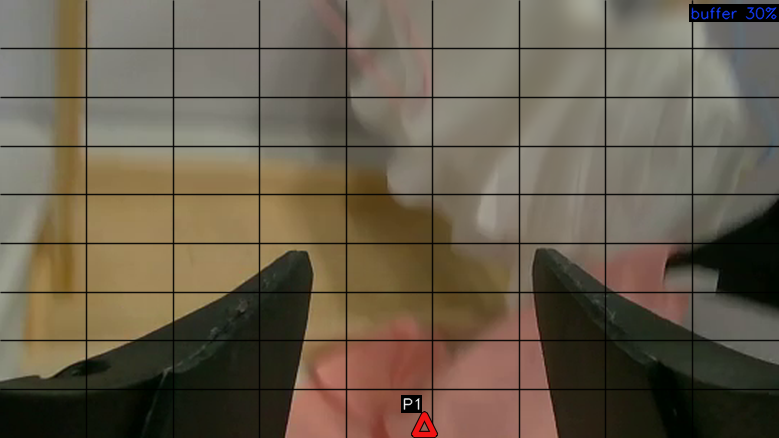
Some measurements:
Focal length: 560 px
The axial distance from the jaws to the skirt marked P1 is 65mm.
